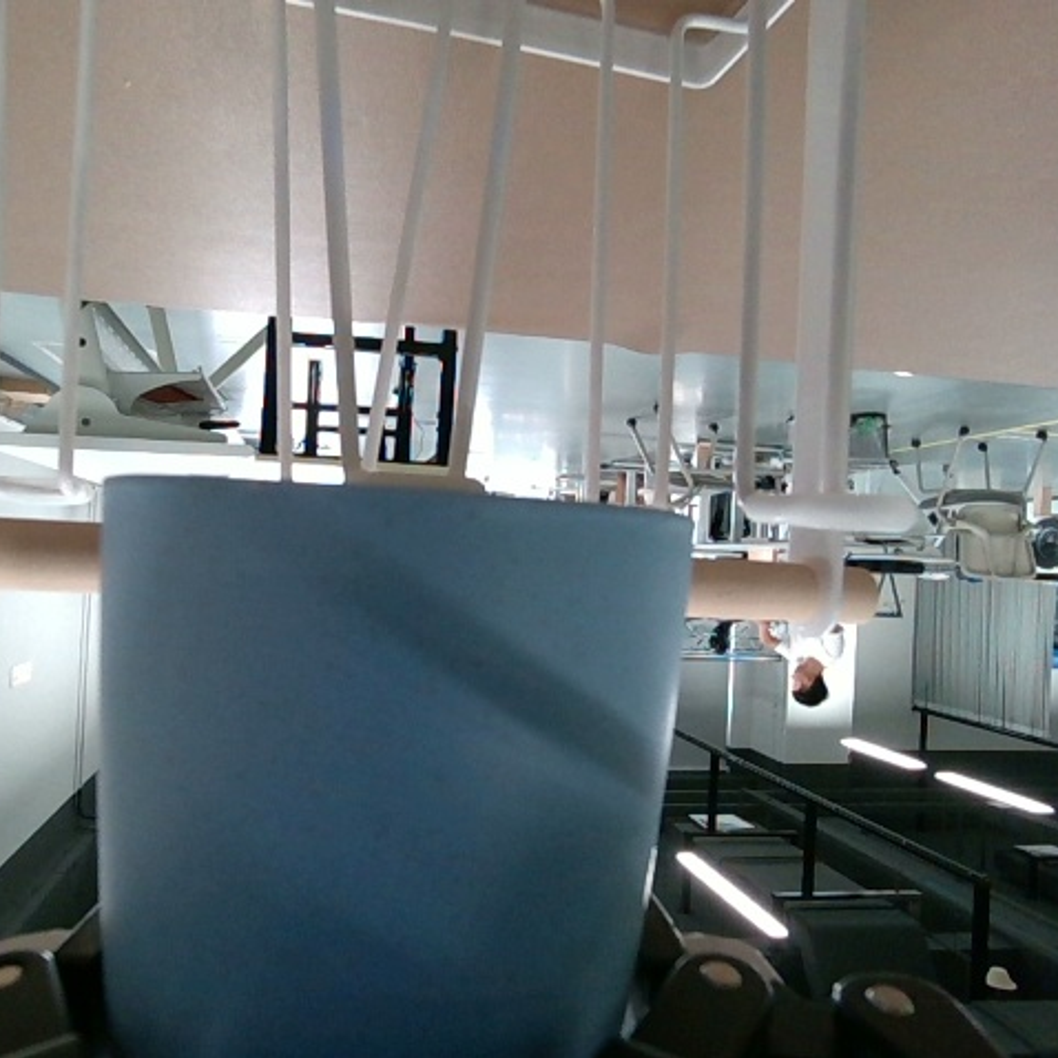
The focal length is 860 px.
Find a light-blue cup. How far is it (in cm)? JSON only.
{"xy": [388, 707], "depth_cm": 8.6}
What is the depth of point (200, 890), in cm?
9.1
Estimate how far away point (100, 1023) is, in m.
0.111
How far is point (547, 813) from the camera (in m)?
0.092
